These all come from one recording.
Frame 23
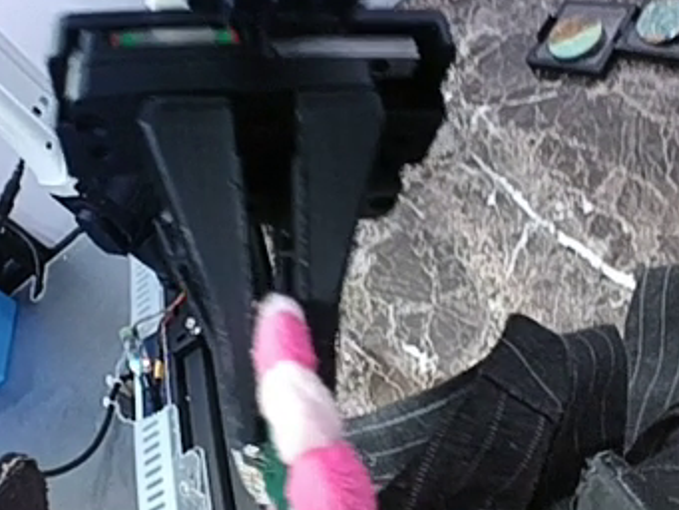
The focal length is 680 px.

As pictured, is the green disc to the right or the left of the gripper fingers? Right
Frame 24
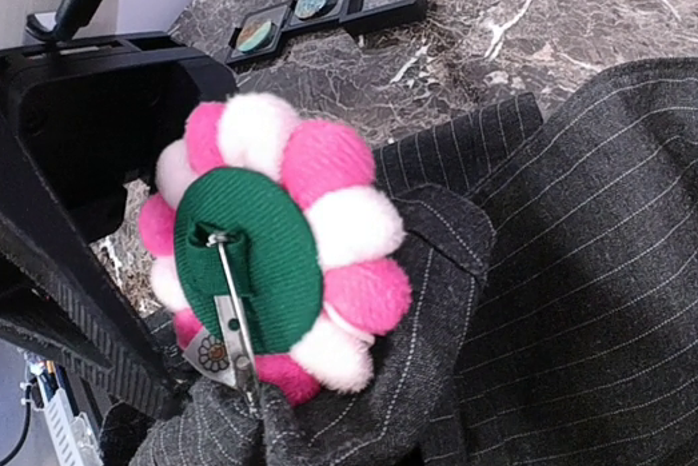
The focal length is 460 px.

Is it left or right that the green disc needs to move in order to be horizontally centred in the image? Right
